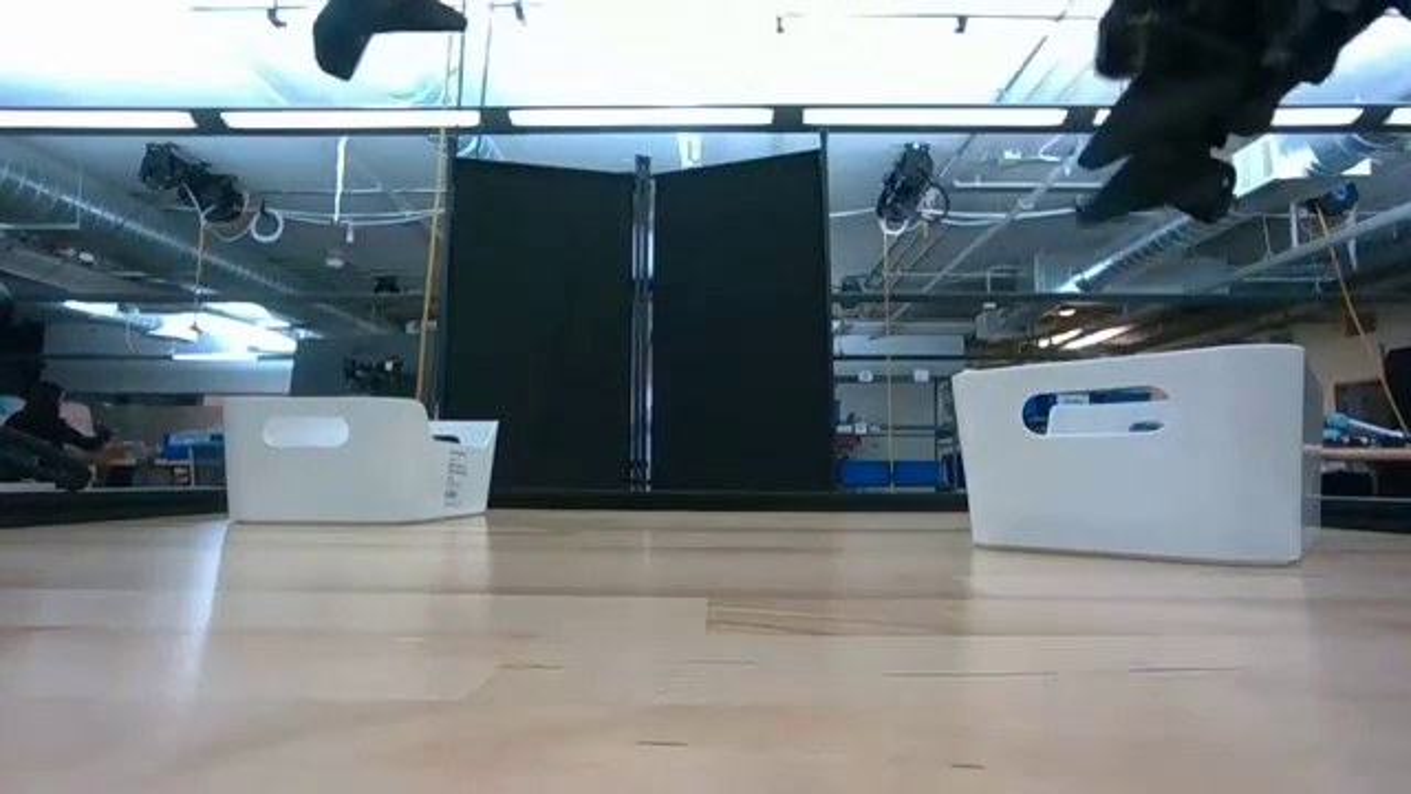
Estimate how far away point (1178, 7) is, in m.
0.400
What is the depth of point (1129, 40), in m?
0.427
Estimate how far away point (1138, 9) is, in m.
0.410
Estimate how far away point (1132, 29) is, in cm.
42.0
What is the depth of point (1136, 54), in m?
0.433
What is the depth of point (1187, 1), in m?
0.396
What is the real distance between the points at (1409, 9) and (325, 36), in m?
0.674
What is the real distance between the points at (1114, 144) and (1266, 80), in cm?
8.5
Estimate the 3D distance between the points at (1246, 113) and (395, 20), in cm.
53.6
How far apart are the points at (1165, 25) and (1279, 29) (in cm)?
4.8
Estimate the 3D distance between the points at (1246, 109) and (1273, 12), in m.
0.092
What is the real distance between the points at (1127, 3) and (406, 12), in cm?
46.4
